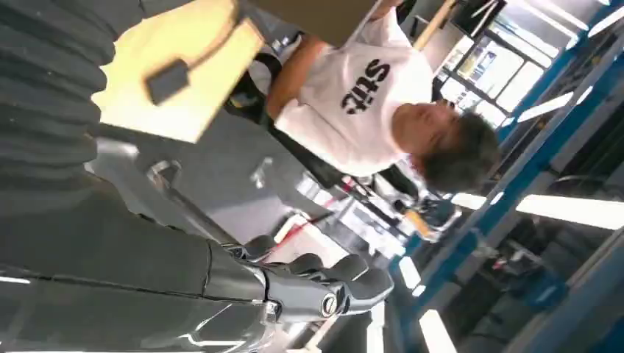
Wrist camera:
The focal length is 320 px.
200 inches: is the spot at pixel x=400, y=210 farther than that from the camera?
no

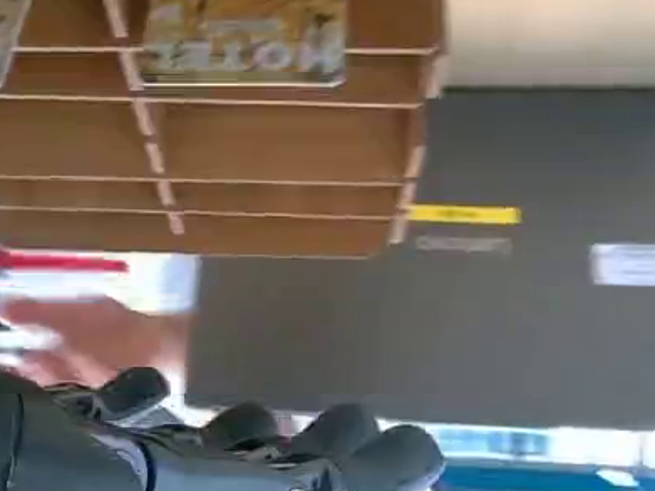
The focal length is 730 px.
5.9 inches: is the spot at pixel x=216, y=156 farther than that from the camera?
yes

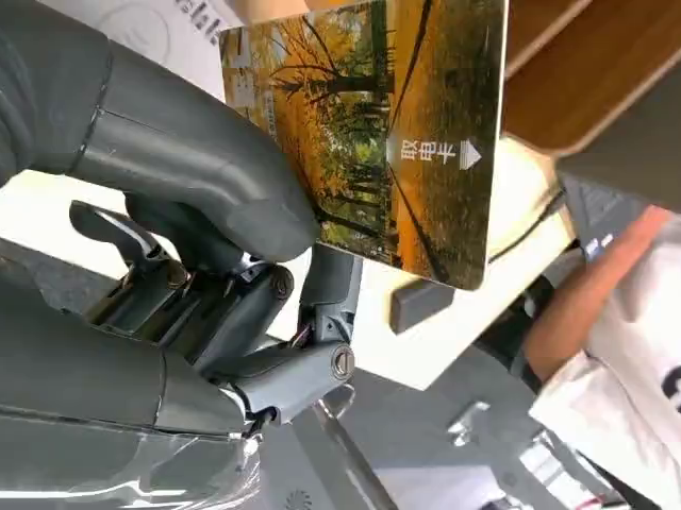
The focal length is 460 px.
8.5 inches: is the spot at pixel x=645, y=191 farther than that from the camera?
yes

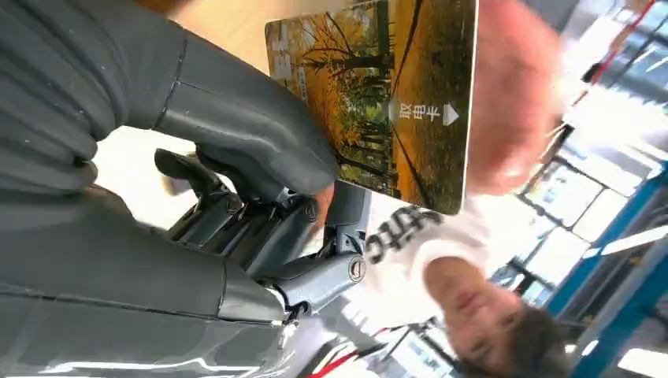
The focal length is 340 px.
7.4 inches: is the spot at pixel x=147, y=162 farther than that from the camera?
yes

